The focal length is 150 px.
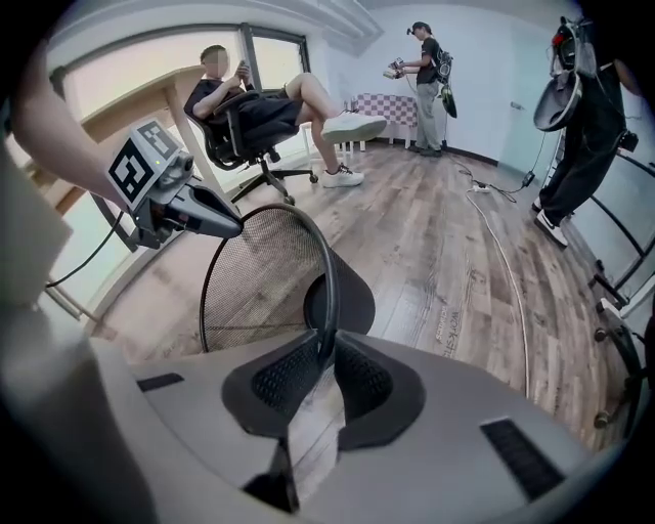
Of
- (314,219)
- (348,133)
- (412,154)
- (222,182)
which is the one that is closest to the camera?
(348,133)

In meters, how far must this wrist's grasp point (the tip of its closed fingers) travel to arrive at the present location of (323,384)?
0.299

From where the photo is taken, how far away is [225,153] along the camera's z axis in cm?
68.8

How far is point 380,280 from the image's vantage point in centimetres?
47.1

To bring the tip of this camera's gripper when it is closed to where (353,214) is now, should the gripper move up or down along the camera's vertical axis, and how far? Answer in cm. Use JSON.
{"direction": "up", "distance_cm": 27.8}

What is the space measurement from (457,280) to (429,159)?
184.6cm

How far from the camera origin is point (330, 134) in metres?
0.567

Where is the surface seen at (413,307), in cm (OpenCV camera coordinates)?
(24.3, 13.6, 39.4)

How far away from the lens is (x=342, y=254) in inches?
22.37

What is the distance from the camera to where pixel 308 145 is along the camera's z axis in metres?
1.334

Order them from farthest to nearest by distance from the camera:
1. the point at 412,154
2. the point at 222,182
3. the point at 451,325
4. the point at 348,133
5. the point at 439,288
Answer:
the point at 412,154, the point at 222,182, the point at 348,133, the point at 439,288, the point at 451,325

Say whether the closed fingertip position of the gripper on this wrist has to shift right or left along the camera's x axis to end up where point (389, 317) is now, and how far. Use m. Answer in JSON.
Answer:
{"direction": "right", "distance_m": 0.174}

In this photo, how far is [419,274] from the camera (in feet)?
1.524

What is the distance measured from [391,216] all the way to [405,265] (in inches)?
12.26

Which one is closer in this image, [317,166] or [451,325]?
[451,325]

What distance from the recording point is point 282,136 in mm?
709

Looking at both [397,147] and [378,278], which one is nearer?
[378,278]

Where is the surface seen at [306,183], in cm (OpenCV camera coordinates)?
(-16.7, -59.7, 114.4)

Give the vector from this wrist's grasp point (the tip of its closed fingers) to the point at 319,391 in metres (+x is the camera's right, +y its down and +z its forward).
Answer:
(-0.011, 0.245, 0.181)

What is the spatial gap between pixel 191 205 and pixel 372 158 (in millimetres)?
1909

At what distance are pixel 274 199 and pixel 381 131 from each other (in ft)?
2.529

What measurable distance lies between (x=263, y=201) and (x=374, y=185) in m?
0.779

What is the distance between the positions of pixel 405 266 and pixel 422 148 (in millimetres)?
2227

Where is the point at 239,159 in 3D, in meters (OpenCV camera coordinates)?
(-0.563, -0.645, 0.815)

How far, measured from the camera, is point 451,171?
1160mm

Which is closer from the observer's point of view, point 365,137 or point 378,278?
point 378,278

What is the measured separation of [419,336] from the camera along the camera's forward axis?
340mm
